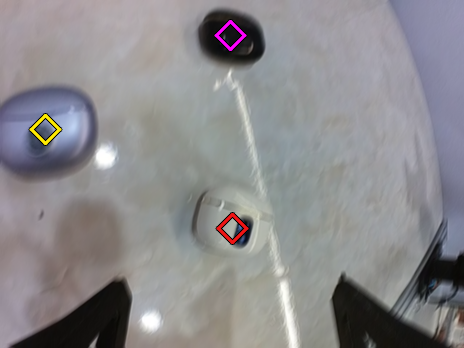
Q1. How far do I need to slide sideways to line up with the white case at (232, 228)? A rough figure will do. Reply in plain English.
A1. Seen from the wrist camera, the white case at (232, 228) is offset from the fingertips by 1mm to the right.

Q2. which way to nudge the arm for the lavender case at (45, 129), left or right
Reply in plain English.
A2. With respect to the fingers, the lavender case at (45, 129) is located on the left.

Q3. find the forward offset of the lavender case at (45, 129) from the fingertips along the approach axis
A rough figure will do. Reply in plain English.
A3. The forward distance from the fingertips along the tool axis to the lavender case at (45, 129) is 37mm.

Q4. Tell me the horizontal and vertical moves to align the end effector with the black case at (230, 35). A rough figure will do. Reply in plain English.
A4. Getting the TCP in line with the black case at (230, 35) takes 0mm to the right and 109mm up.

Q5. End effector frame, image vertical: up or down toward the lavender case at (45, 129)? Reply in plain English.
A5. As shown by the wrist cam, the gripper reaches the lavender case at (45, 129) in aim by moving up.

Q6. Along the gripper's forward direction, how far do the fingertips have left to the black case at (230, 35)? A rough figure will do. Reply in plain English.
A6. Counting only the direction the gripper points, the black case at (230, 35) is ahead of the jaw tips by 136mm.

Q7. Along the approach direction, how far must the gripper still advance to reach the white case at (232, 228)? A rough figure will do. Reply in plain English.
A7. Along the gripper's pointing direction, the white case at (232, 228) lies ahead of the fingertips by 60mm.

